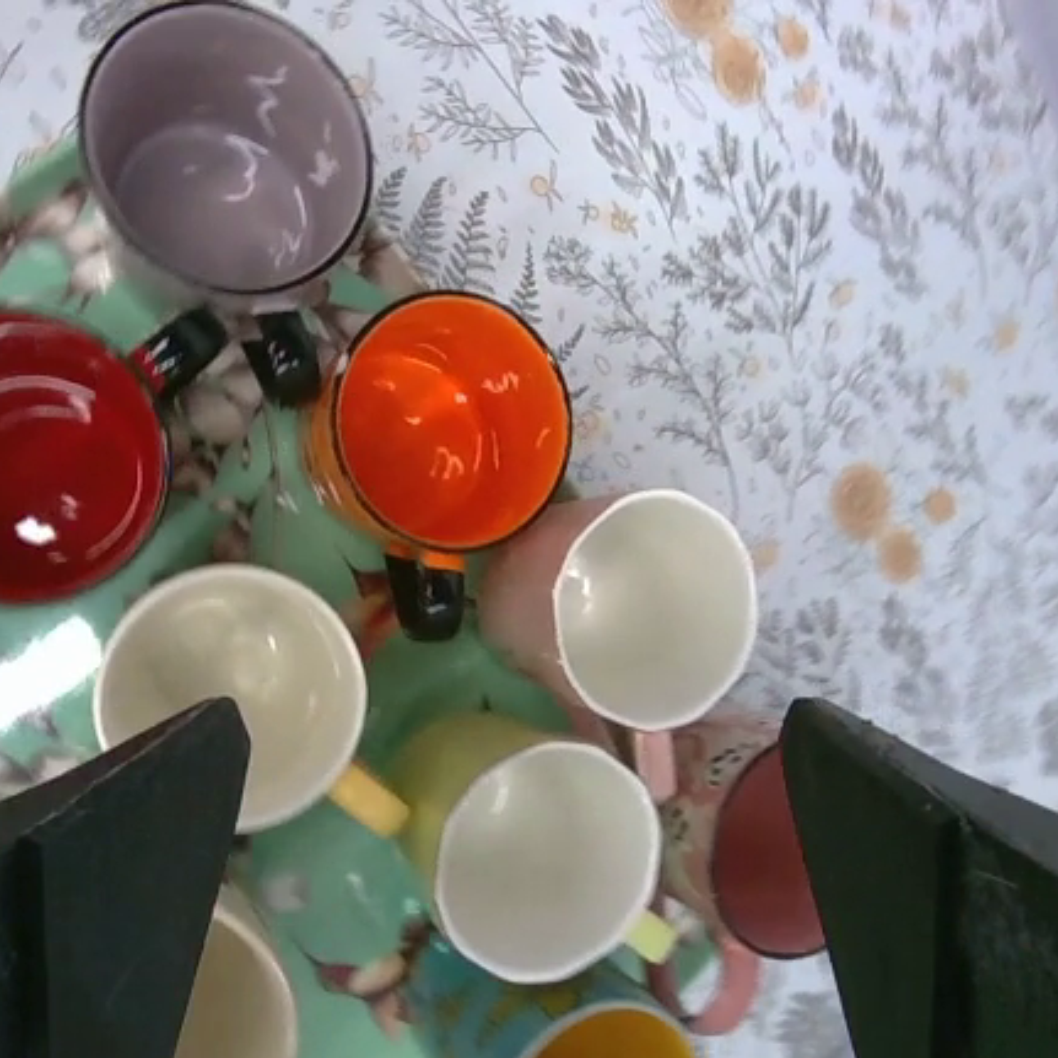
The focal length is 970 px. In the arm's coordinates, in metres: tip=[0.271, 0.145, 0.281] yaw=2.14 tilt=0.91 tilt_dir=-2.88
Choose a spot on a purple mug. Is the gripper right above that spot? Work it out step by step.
Purple mug: at (227, 148)
Where the gripper would land: (324, 652)
Gap right in the picture ≈ -0.023 m
Gap up in the picture ≈ 0.187 m
Picture right, in the arm's axes = (cos(yaw), sin(yaw)) = (cos(2.14), sin(2.14)) = (-0.539, 0.842)
Picture up, in the arm's axes = (-sin(yaw), cos(yaw)) = (-0.842, -0.539)
Move = gap right × picture right + gap up × picture up = -0.023 × (-0.539, 0.842) + 0.187 × (-0.842, -0.539) = (-0.145, -0.120) m
New position = tip + move = (0.271, 0.145) + (-0.145, -0.120) = (0.126, 0.025) m
Length of the move = √((-0.145)² + (-0.120)²) = 0.188 m
Lined up (within 0.02 m)? 0.188 ≥ 0.02, so no
